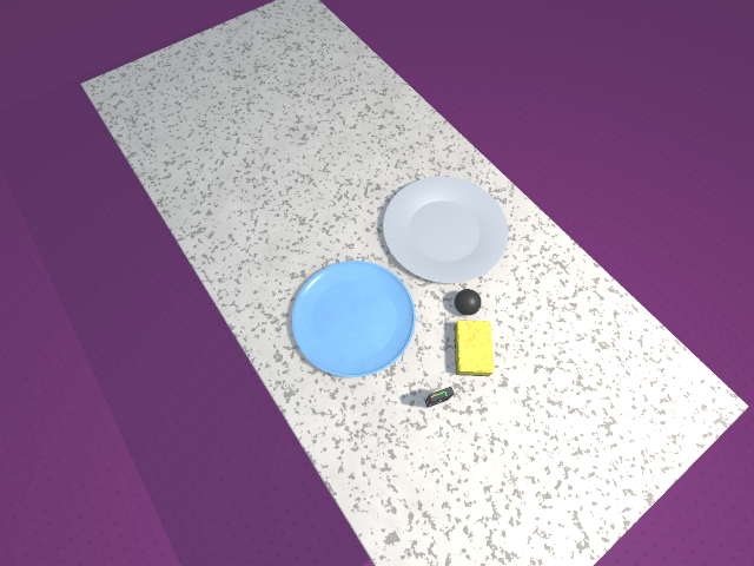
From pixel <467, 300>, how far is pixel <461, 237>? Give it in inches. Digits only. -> 5.9
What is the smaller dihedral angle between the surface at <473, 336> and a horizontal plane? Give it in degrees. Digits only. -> 0
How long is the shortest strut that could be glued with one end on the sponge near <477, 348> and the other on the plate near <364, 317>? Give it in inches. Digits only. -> 2.7
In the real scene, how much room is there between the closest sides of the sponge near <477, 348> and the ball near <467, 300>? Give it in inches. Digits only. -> 0.5
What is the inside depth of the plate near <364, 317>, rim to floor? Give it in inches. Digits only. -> 0.4
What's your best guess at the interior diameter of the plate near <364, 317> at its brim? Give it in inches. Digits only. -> 8.0
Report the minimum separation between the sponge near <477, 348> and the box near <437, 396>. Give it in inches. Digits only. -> 1.4
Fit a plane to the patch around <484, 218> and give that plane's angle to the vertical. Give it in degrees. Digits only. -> 73
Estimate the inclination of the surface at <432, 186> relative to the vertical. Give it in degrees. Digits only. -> 77
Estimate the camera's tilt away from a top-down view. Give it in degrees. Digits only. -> 25
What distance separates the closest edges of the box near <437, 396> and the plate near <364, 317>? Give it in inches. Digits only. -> 3.0
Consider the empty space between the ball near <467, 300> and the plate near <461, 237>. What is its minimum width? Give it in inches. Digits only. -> 0.7
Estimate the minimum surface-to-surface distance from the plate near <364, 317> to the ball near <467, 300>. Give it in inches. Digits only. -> 2.7
